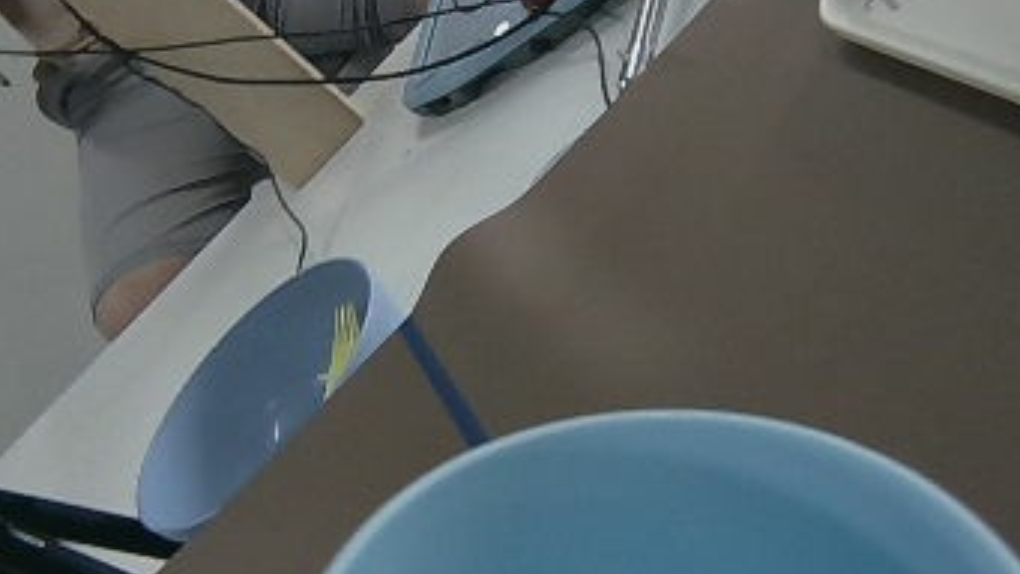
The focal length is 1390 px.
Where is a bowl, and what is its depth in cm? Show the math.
Position in the image: (270, 372)
Edges: (138, 505), (369, 275)
Apparent span = √((369 - 138)² + (505 - 275)²) = 326 px
Physical span ≈ 18.9 cm
Depth = focal length · physical span / apparent span = 1390 · 18.9 / 326 = 80.6 cm
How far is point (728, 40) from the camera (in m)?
0.677
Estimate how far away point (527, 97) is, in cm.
106.0
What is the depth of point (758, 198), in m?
0.572
